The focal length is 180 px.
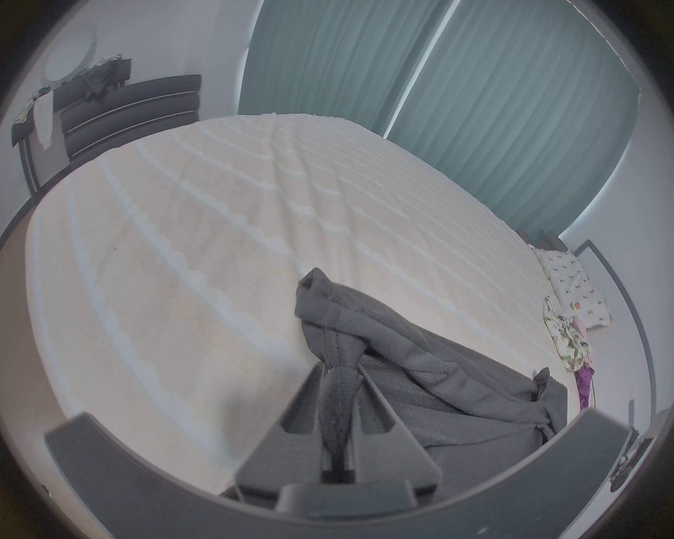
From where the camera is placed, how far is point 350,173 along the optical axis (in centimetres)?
35.8

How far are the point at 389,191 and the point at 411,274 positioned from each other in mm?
229

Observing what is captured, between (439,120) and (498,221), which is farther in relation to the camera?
(439,120)

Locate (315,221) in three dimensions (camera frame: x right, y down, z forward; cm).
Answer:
(-2.5, -5.9, 21.8)

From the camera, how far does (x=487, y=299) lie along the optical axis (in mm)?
268

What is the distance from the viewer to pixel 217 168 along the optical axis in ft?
0.731

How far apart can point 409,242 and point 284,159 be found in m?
0.266

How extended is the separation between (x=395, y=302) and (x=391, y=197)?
254 millimetres

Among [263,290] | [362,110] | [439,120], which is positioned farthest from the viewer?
[362,110]

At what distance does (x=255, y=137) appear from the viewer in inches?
12.97

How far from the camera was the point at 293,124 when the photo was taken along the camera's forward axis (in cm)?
48.7

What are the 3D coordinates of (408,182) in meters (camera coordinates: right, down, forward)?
(0.211, -0.256, 0.483)

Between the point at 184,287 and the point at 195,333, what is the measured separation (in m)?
0.041

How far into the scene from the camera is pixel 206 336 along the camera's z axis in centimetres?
10.8

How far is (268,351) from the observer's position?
119mm

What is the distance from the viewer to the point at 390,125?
44.87 inches

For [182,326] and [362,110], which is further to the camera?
[362,110]

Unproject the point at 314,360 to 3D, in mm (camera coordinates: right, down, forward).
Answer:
(-16, 67, 126)

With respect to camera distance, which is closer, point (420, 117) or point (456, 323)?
point (456, 323)

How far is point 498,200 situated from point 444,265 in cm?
154.4

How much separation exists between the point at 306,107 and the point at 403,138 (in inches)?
34.39

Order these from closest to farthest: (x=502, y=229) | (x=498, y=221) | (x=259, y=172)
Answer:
1. (x=259, y=172)
2. (x=502, y=229)
3. (x=498, y=221)

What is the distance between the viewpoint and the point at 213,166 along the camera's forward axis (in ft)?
0.733
